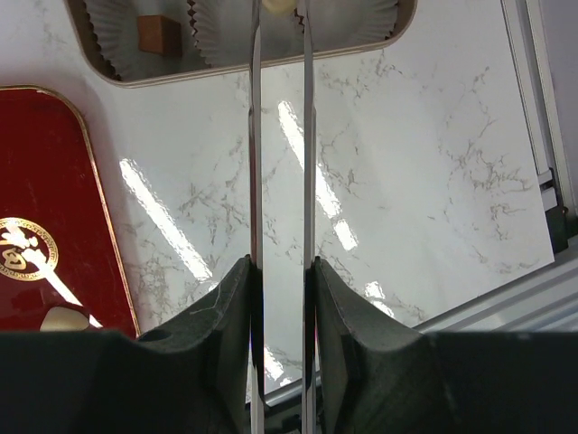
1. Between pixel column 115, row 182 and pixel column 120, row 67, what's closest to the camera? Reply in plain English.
Pretty sure it's pixel column 120, row 67.
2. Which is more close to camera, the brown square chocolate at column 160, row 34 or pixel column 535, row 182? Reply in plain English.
The brown square chocolate at column 160, row 34 is the nearer one.
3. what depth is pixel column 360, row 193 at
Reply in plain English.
It's about 29.1 centimeters away.
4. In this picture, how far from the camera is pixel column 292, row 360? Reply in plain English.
34.9 centimeters from the camera.
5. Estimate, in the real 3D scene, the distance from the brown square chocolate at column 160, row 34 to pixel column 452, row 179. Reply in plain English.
About 24.2 centimeters.
